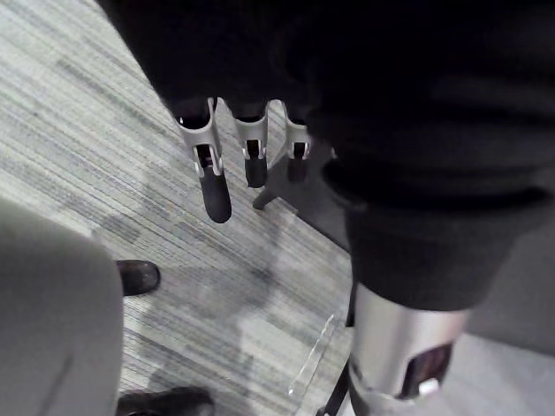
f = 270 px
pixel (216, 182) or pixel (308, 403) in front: pixel (216, 182)
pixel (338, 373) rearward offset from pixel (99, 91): 9.7 cm
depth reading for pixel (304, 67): 6.0 cm
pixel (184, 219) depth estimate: 52.9 cm
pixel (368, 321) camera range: 7.8 cm
